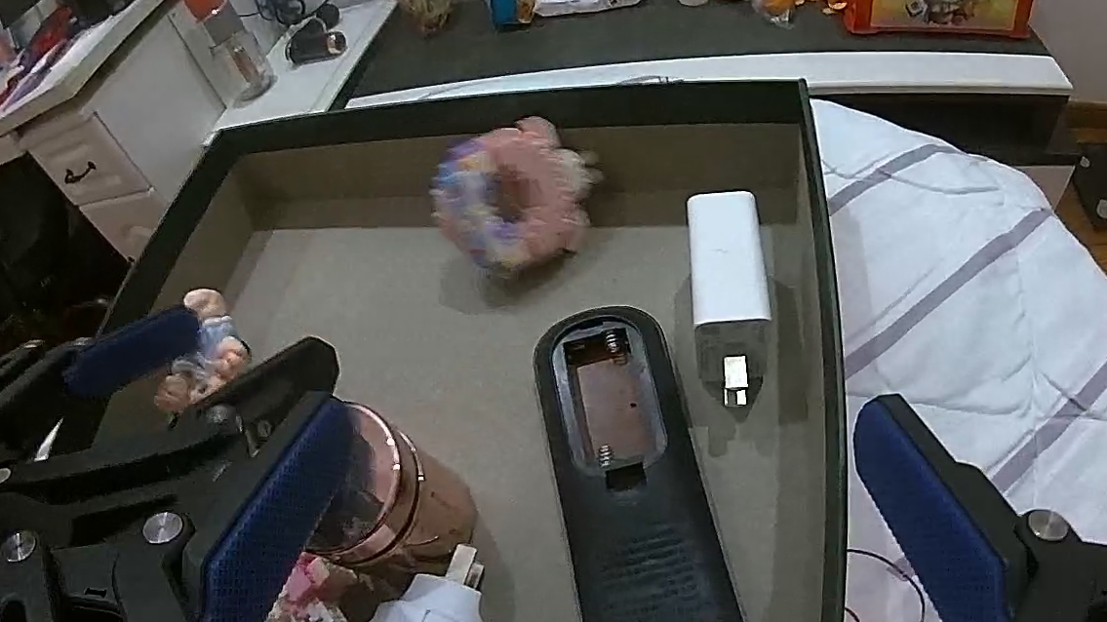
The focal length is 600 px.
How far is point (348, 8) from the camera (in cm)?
112.1
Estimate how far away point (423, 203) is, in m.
0.27
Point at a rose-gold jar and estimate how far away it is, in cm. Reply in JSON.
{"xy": [402, 514], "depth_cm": 13.8}
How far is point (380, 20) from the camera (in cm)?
105.6
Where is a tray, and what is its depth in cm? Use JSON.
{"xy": [309, 214], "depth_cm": 28.4}
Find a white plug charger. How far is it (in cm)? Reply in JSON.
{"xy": [732, 311], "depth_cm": 16.8}
